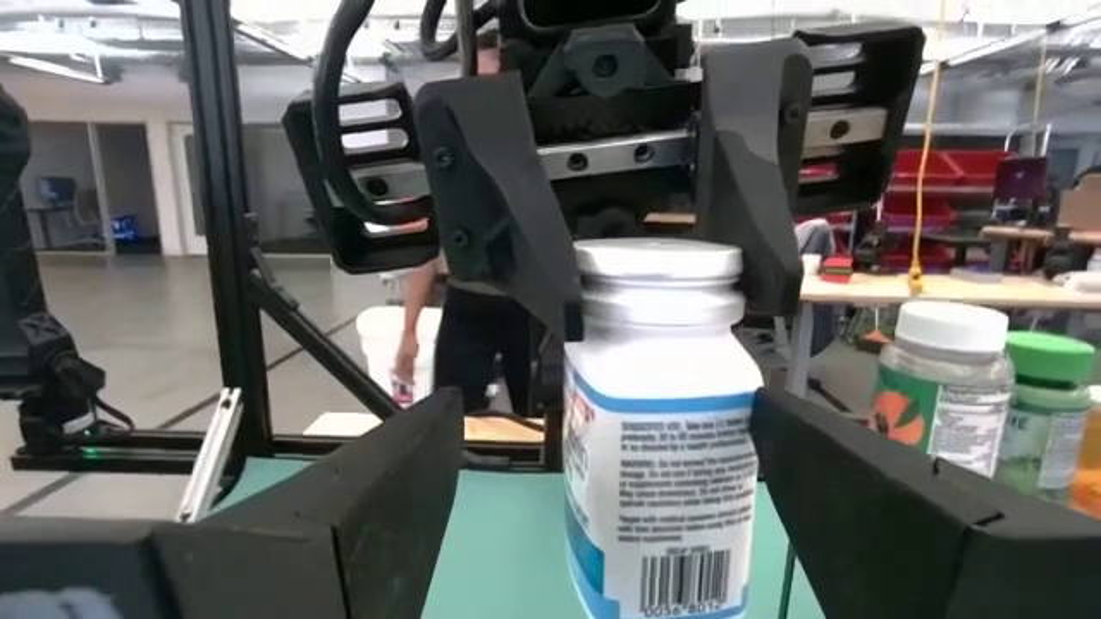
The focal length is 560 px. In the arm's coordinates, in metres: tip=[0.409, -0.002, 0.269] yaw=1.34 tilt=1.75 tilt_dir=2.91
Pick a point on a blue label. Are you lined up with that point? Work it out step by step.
Blue label: pixel (663, 437)
Going straight down, the gripper lands at: (606, 432)
Error right in the picture ≈ 0.012 m
Error up in the picture ≈ -0.001 m
Picture right, in the arm's axes = (cos(yaw), sin(yaw)) = (cos(1.34), sin(1.34)) = (0.229, 0.973)
Picture up, in the arm's axes = (-sin(yaw), cos(yaw)) = (-0.973, 0.229)
Move = error right × picture right + error up × picture up = 0.012 × (0.229, 0.973) + (-0.001) × (-0.973, 0.229) = (0.004, 0.011) m
Target = tip + move = (0.409, -0.002) + (0.004, 0.011) = (0.413, 0.009) m
Length of the move = √(0.004² + 0.011²) = 0.012 m
Lined up (within 0.02 m)? 0.012 < 0.02, so yes
